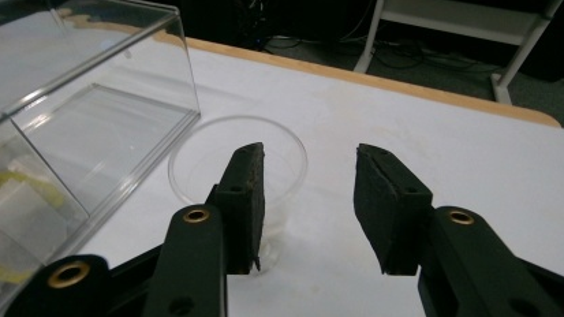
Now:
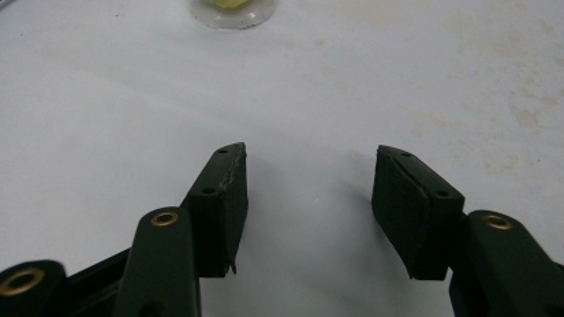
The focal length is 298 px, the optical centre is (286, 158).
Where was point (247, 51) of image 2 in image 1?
[259, 298]
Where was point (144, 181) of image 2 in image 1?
out of view
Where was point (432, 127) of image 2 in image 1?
out of view
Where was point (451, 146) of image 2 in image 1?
out of view
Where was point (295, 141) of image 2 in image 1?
out of view
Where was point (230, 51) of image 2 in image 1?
[245, 299]
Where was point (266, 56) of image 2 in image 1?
[274, 304]
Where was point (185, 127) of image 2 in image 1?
out of view
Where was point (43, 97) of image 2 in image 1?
out of view
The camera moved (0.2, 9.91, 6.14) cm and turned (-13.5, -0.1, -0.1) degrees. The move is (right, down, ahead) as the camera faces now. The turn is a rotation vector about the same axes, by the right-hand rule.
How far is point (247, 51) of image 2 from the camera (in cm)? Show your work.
Match in image 1: (259, 298)
Lens distortion: small
Corrected for the turn = (259, 298) rotated by (13.5, 0.1, 0.1) degrees = (261, 219)
Shift in y = 219 − 51 = 168 px
Pixels from centre = 219 − 158 = 61 px
Depth = (focal length × move down − pixels from centre × move ahead) ÷ shift = (298 × 9.91 − 61 × 6.14) ÷ 168 = (2953.18 − 374.54) ÷ 168 = 2578.64 ÷ 168 = 15.3 cm
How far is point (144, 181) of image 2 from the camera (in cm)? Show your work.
Match in image 1: out of view, so can't triangulate
Depth ≈ 11.2 cm
